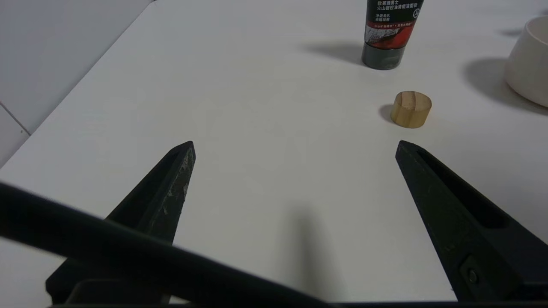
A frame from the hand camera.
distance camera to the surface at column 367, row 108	11.0 in
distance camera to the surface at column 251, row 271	6.9 in
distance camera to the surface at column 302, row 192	8.4 in
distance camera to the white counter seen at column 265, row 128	10.5 in
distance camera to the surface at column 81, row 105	12.1 in
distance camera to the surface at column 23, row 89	10.6 in
